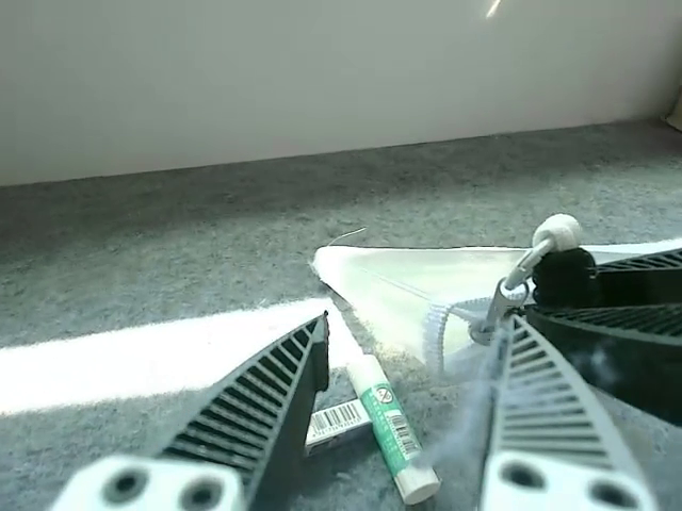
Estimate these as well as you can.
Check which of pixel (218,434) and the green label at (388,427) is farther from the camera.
My answer is the green label at (388,427).

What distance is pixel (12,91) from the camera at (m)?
The camera is 0.402 metres from pixel (12,91).

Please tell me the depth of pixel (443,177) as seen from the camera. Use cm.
Maybe 48.6 centimetres.

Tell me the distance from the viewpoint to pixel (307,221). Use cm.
It's 41.7 centimetres away.

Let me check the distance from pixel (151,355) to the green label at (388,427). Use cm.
approx 15.2 centimetres

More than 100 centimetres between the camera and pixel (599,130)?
Nope.

